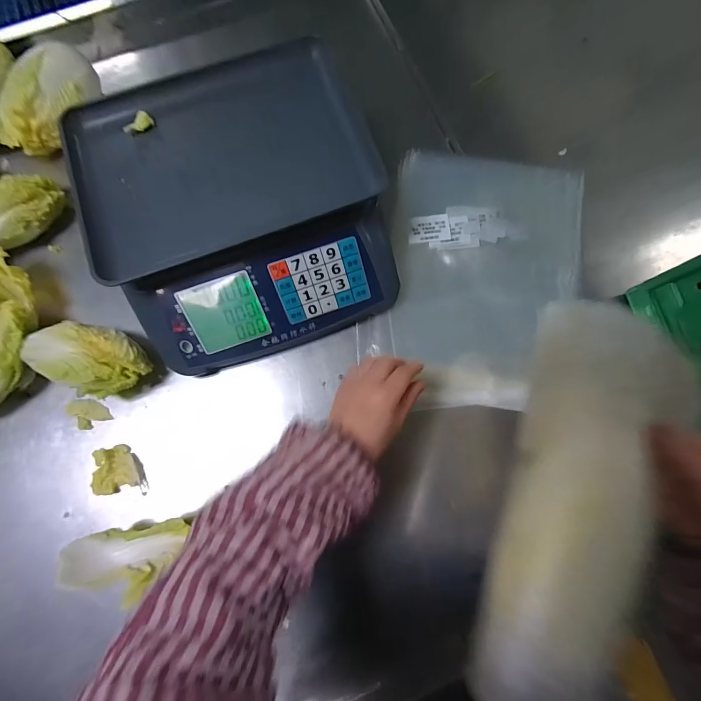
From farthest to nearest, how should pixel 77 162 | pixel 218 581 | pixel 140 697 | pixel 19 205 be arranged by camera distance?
1. pixel 19 205
2. pixel 77 162
3. pixel 218 581
4. pixel 140 697

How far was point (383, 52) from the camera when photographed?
685 mm

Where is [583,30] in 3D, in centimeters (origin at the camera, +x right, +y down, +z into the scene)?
(52.3, -72.0, 78.4)

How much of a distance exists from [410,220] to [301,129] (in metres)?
0.188

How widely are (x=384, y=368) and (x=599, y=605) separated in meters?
0.236

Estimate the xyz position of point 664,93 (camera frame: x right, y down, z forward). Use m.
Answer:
(0.638, -0.523, 0.709)

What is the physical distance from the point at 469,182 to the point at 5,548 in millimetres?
820

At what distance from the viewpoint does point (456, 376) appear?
478mm

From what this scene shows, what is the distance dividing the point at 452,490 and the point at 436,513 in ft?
0.115

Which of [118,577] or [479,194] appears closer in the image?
[118,577]

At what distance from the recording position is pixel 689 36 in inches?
25.82

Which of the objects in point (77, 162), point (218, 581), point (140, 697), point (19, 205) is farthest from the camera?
point (19, 205)

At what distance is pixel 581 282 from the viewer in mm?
491

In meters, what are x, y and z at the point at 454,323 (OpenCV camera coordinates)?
(0.148, -0.039, 0.496)

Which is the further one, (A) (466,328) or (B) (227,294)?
(A) (466,328)

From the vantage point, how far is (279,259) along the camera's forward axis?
41.8 cm

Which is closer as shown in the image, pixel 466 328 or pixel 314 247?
pixel 314 247

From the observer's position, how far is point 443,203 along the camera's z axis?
0.517m

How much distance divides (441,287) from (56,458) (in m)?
0.590

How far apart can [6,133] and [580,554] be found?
0.878 meters

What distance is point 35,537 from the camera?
0.474 metres

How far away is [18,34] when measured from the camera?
22.76 inches

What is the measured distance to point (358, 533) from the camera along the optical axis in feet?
1.476
